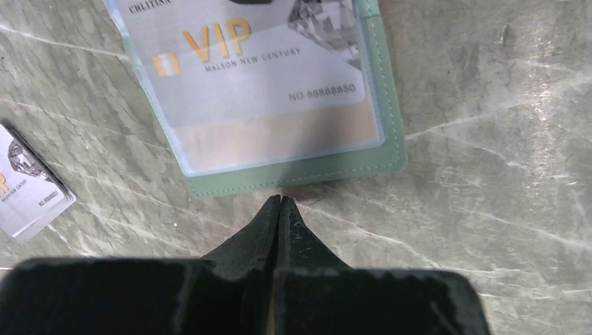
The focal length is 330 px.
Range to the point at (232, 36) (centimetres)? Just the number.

11.9

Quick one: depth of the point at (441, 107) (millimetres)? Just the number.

119

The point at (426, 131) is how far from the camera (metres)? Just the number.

0.125

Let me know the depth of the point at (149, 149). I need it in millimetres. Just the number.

168

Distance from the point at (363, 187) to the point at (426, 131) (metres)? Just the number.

0.035

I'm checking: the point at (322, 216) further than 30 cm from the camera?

No.

